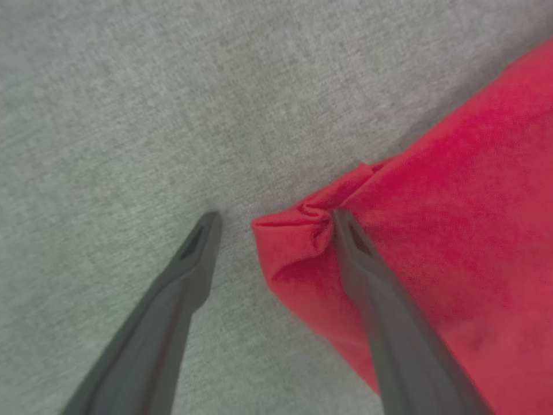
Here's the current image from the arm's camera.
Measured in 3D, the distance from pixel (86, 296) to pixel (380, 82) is 12.9 centimeters.
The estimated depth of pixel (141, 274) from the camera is 10.3 centimeters.
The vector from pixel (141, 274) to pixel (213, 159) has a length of 4.8 centimeters.
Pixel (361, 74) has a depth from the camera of 9.5 centimeters.
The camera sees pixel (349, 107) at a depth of 9.6 centimeters.
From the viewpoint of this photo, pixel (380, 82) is 9.5 centimeters away.
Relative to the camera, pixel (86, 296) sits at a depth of 10.3 centimeters.
